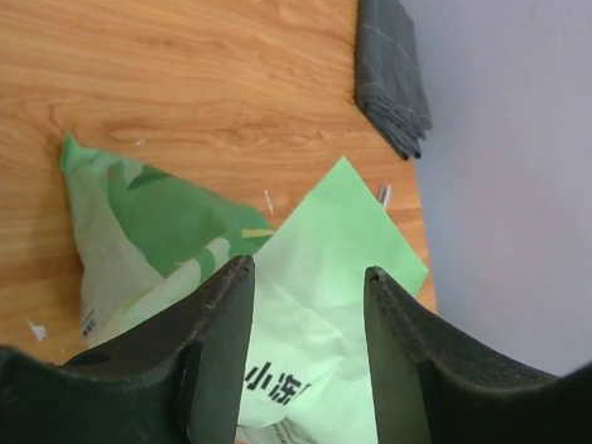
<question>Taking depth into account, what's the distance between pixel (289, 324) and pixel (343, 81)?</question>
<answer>521 millimetres</answer>
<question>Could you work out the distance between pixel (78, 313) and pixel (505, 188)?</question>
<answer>662 millimetres</answer>
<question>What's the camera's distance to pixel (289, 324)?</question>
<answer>202 millimetres</answer>
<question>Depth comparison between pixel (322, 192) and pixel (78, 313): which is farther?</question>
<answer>Pixel (78, 313)</answer>
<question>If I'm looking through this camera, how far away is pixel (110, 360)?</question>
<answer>74 millimetres</answer>
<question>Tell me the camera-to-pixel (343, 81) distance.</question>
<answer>664 millimetres</answer>
